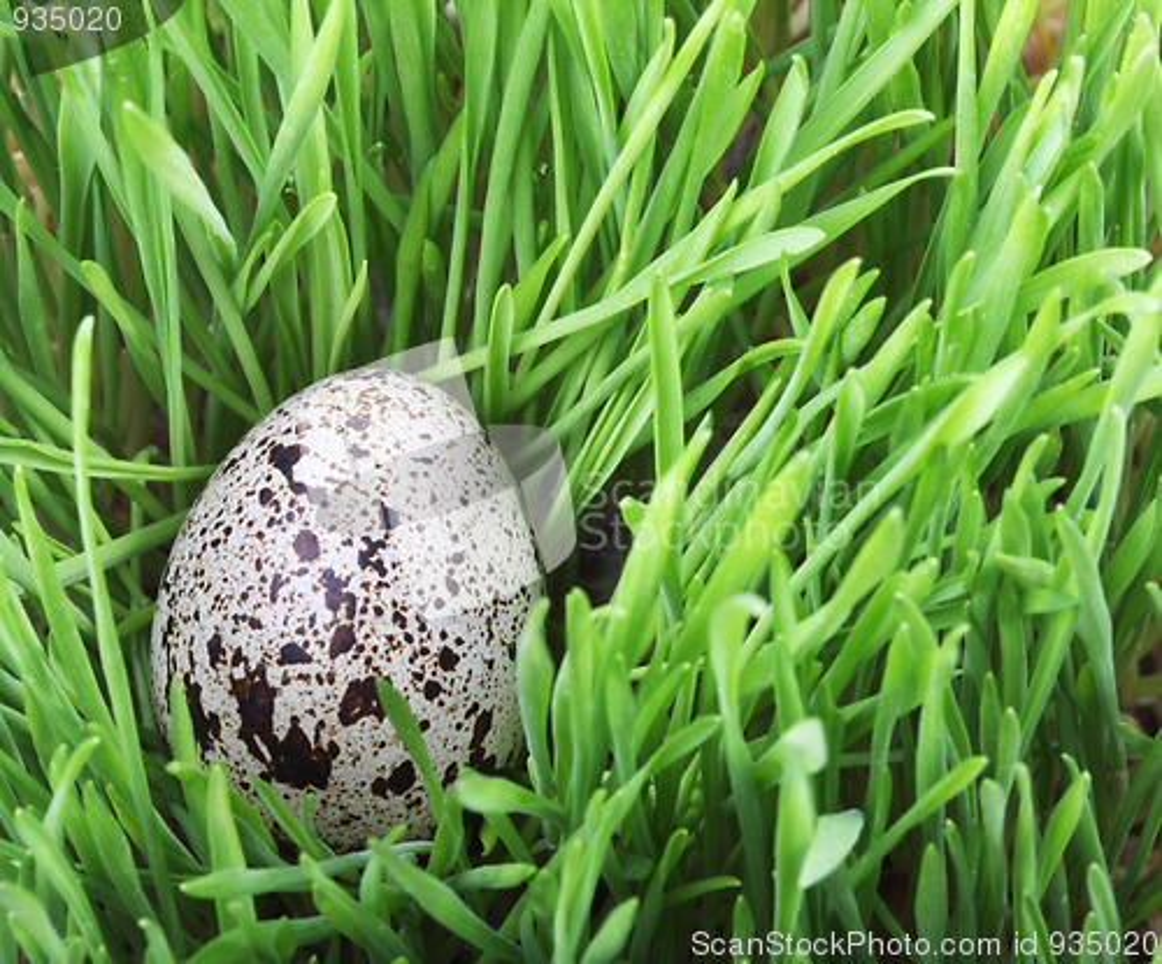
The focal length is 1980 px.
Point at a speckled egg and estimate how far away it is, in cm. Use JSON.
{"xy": [352, 600], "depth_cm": 13.0}
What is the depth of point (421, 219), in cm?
14.4
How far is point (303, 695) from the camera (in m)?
0.130
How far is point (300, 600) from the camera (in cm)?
13.0
